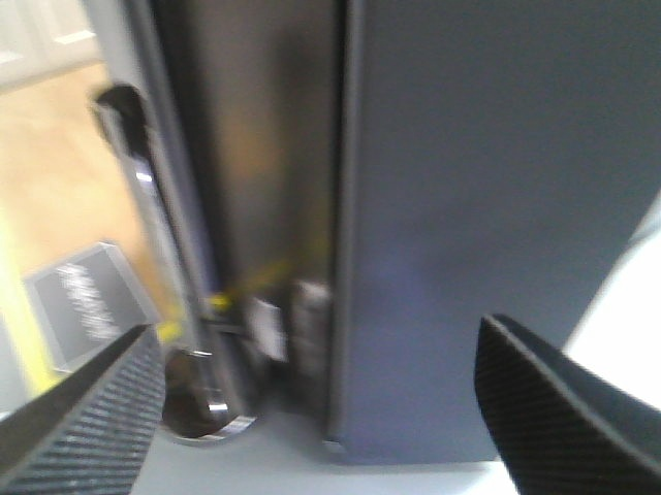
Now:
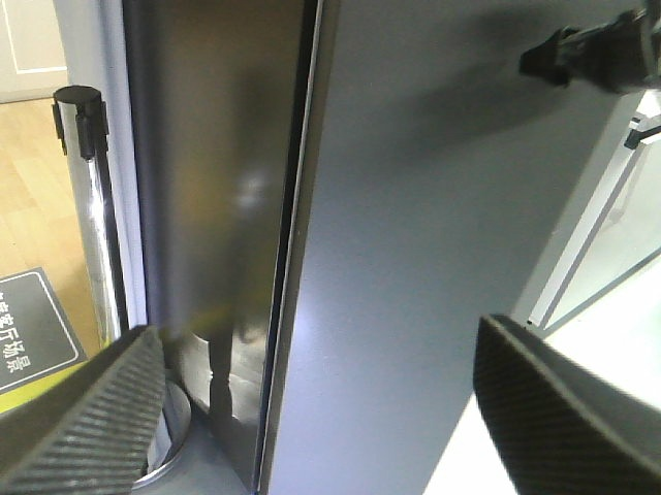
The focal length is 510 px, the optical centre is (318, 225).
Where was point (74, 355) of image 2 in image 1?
[152, 319]
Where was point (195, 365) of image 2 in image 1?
[263, 326]
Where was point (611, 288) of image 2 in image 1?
out of view
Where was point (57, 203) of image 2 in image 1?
[115, 172]
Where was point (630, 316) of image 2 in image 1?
out of view
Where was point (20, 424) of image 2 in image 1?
on the gripper
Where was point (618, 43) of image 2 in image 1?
out of view
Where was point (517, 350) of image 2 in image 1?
on the gripper
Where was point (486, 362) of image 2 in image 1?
on the gripper
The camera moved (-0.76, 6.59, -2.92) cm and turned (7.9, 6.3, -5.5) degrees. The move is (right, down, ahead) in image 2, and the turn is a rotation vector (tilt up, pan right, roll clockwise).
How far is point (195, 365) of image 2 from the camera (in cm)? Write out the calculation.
Same point in image 1: (263, 326)
Lens distortion: small
With the camera's turn undone = (263, 326) rotated by (-7.9, -6.3, 5.5) degrees = (189, 395)
Disparity in y = 395 - 365 = 30 px
Pixels from centre = 395 - 225 = 170 px
Depth = (focal length * move down - pixels from centre * move ahead) / disparity = (510 * 6.59 - 170 * (-2.92)) / 30 = (3360.9 - (-496.4)) / 30 = 3857.3 / 30 = 128.6 cm
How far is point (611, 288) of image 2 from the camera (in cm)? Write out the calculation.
Same point in image 1: out of view, so can't triangulate
Depth ≈ 209.8 cm
